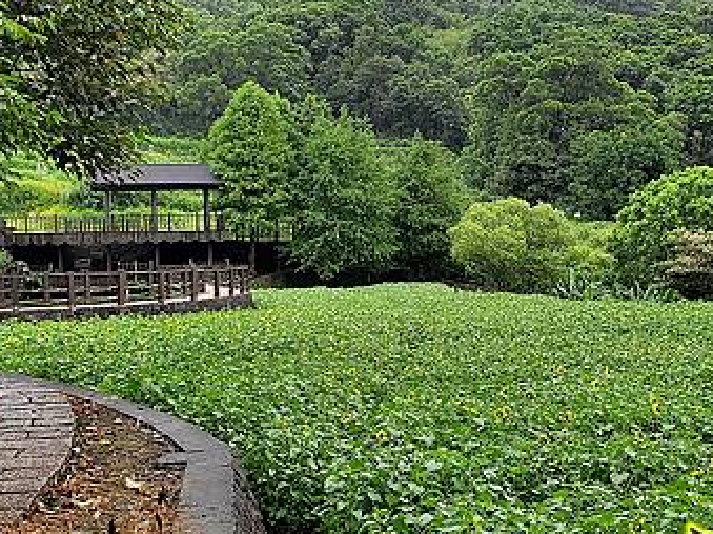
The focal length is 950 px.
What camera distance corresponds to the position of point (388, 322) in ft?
47.0

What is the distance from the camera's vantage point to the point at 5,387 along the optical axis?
7.96 m

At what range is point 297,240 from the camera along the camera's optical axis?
119ft

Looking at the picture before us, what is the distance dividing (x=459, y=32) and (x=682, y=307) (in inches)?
2213

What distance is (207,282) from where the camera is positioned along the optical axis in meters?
27.0

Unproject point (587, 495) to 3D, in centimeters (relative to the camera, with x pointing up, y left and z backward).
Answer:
(-106, -108, -432)

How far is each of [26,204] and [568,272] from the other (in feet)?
77.9

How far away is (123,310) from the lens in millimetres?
18665

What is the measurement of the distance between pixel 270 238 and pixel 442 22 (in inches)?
1760

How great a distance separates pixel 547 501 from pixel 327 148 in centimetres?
3410

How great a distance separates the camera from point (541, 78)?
1794 inches

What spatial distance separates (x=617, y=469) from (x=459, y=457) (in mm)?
858

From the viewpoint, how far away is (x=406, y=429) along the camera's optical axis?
6035mm

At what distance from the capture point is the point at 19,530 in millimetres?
3915

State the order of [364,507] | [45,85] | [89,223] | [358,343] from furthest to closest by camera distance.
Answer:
1. [89,223]
2. [358,343]
3. [45,85]
4. [364,507]

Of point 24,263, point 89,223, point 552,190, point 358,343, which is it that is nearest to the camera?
point 358,343

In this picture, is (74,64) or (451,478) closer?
(451,478)

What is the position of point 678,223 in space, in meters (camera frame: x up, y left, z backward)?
(1.18, -8.80, -25.30)

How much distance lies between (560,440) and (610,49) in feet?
158

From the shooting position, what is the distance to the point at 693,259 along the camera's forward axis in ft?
75.2

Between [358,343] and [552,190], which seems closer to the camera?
[358,343]

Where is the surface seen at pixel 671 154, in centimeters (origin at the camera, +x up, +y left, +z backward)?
(493, -1379, -4051)

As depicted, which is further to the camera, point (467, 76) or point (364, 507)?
point (467, 76)
